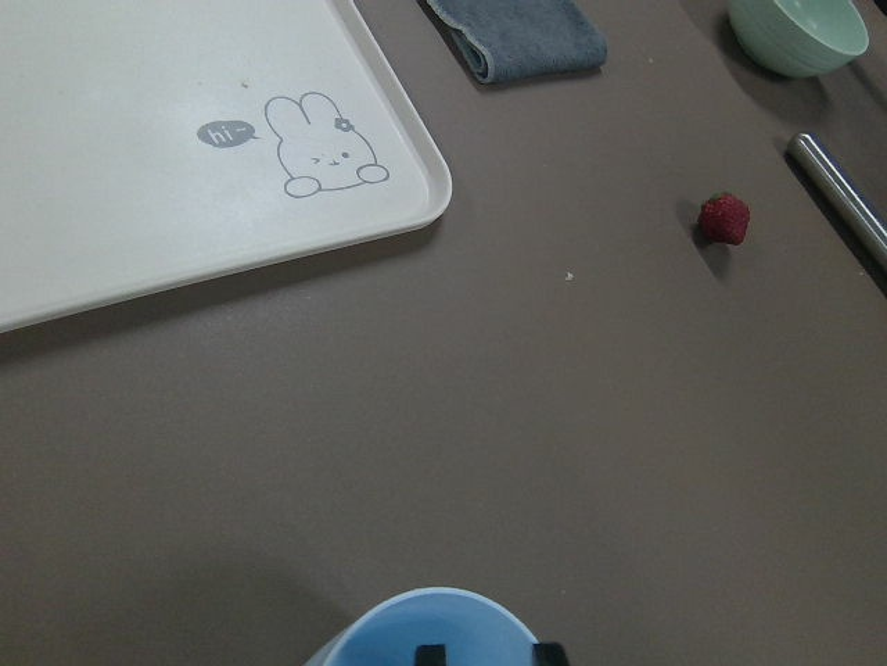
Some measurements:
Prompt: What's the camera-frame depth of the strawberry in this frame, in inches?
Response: roughly 16.4 in

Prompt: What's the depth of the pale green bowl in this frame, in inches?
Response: roughly 20.5 in

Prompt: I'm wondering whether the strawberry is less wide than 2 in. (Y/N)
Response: Y

